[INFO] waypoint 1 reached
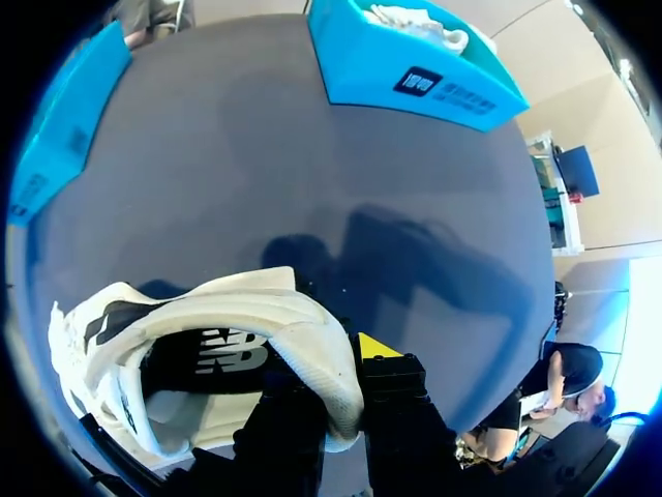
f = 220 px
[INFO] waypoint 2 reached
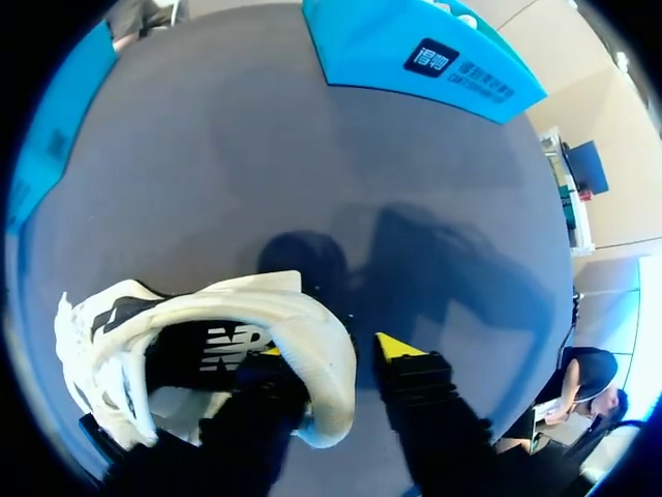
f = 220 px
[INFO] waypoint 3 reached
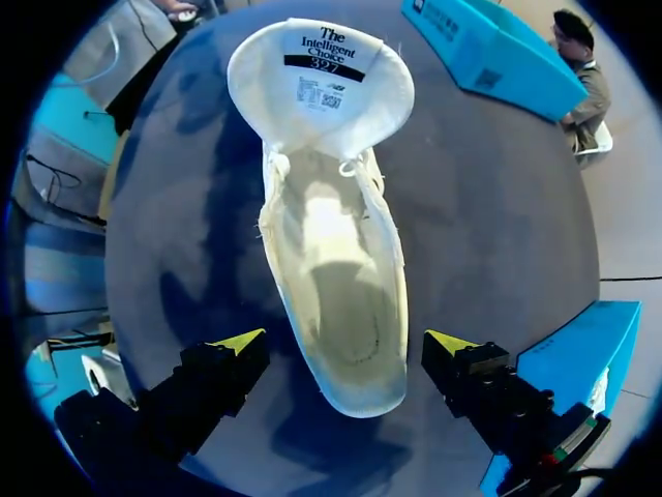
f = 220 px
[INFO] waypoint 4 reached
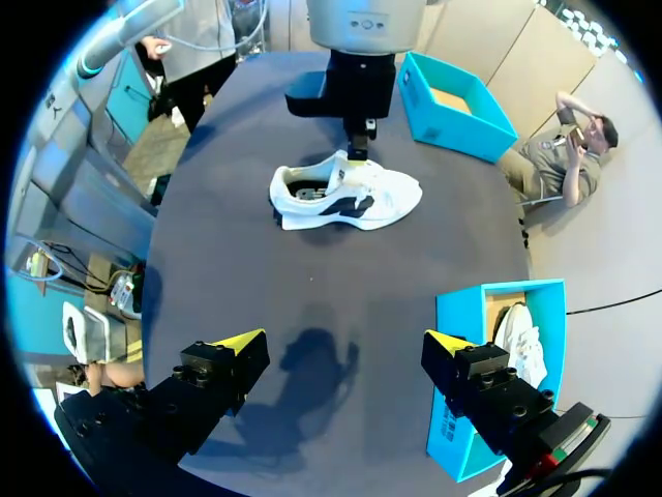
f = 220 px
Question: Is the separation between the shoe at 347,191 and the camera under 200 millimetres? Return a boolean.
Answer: False

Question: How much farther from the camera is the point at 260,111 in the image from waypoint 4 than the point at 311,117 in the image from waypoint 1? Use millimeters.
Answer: 255 millimetres.

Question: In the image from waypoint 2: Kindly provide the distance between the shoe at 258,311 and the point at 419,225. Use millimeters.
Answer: 175 millimetres.

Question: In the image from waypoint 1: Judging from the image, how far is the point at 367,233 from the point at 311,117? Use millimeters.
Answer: 166 millimetres.

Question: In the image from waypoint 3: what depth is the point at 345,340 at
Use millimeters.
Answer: 199 millimetres.

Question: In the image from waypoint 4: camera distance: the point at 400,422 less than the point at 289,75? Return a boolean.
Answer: True

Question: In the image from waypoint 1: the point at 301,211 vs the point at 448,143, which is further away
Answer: The point at 448,143.

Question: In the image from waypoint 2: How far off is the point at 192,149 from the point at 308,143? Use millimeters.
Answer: 113 millimetres.

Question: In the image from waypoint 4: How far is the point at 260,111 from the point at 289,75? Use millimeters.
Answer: 239 millimetres.

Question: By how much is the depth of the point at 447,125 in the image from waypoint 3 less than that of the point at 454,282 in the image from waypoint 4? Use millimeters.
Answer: 188 millimetres.

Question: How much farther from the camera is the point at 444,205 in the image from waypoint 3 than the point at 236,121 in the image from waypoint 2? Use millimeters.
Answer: 58 millimetres.

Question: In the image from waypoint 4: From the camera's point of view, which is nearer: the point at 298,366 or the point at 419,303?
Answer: The point at 298,366.

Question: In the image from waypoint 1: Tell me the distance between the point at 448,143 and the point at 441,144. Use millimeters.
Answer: 21 millimetres.

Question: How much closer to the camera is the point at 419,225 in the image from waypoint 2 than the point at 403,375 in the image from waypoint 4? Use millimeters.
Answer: 150 millimetres.

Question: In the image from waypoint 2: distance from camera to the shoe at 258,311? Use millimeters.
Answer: 79 millimetres.

